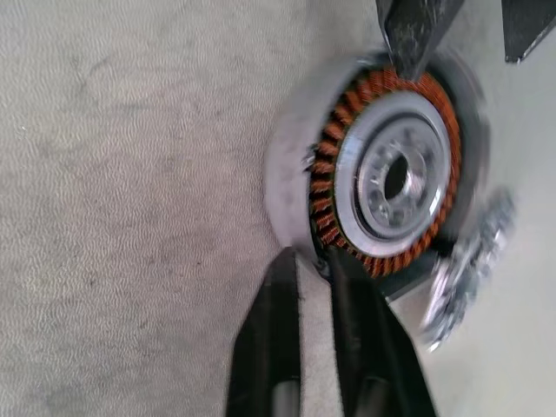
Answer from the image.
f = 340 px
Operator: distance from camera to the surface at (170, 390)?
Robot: The surface at (170, 390) sits about 10.9cm away.
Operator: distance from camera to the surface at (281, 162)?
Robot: The surface at (281, 162) sits about 10.7cm away.
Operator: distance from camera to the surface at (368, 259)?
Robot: The surface at (368, 259) sits about 12.4cm away.
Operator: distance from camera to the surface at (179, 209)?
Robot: The surface at (179, 209) sits about 9.9cm away.
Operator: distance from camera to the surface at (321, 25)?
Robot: The surface at (321, 25) sits about 11.5cm away.
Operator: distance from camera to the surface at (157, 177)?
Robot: The surface at (157, 177) sits about 9.4cm away.
